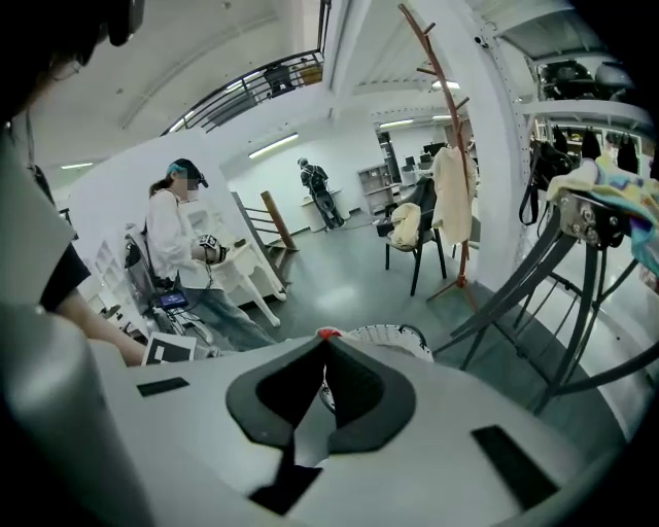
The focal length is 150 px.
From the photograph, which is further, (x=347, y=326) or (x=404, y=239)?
(x=347, y=326)

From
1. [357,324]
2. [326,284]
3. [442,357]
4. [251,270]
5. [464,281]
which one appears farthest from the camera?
[326,284]

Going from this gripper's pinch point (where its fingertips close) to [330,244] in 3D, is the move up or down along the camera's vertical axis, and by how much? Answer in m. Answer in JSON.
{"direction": "up", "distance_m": 0.336}

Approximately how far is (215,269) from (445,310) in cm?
185.3

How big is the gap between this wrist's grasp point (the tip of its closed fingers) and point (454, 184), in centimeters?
85.4

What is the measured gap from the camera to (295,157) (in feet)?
12.979

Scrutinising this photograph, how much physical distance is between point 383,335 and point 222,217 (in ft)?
5.889

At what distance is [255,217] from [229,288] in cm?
267.4

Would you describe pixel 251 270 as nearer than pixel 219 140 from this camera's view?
Yes

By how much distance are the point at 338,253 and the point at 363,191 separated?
2.846 meters

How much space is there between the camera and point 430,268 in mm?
1370

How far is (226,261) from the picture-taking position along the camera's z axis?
117.2 cm

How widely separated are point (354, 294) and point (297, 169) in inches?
160.72

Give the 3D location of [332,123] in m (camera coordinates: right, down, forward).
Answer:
(0.129, -3.881, 3.602)

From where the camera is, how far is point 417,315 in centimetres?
100.3

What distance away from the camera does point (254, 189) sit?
4.182m

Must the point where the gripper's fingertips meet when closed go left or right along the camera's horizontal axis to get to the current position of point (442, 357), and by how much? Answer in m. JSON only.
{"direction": "right", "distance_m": 0.646}

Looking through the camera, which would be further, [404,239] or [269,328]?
[269,328]

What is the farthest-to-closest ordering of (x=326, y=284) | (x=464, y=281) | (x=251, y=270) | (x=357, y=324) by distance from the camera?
1. (x=326, y=284)
2. (x=251, y=270)
3. (x=357, y=324)
4. (x=464, y=281)

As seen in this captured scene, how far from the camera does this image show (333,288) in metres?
1.709

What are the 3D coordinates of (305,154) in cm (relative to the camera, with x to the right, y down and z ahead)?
(-63.6, -297.5, 394.0)

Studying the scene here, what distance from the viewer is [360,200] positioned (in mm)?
4496

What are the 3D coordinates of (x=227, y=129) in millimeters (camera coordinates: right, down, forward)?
(-2306, -2983, 2567)

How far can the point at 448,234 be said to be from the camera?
2.226 feet

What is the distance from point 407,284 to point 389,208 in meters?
0.719

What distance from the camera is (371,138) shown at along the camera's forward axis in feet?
12.533

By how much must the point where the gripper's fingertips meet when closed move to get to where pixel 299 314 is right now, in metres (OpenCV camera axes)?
(-0.283, 0.513, 1.413)
